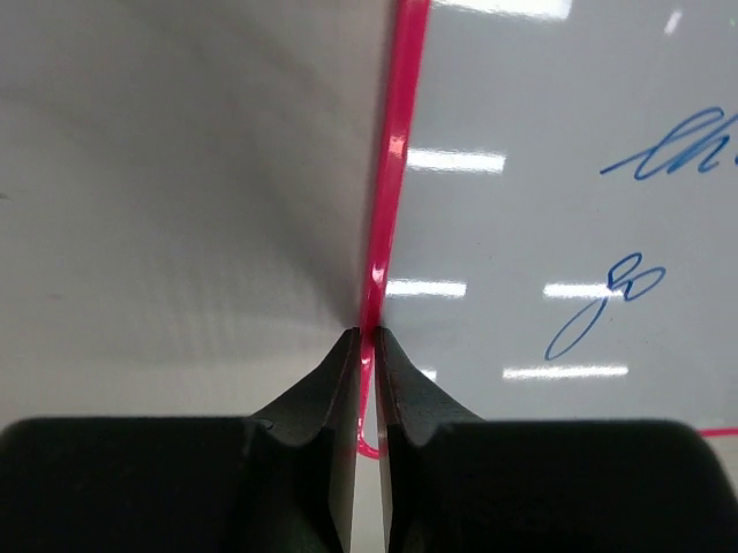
Prompt: Which lies at a shorter distance from the camera: the spot at pixel (716,401) or the whiteboard at (531,184)?
Response: whiteboard at (531,184)

Prompt: I'd like to know the distance between the spot at pixel (447,97) and the whiteboard at (531,184). (in centimeters) Round it. Just the number.
Response: 3

Prompt: Where along the depth axis is the spot at pixel (340,62), counting from the camera in centimeters? Round it. Just the number.
Response: 10

Prompt: What's the camera's distance to the spot at pixel (83,224) in centimeters? Round it. Just the number.
Response: 12

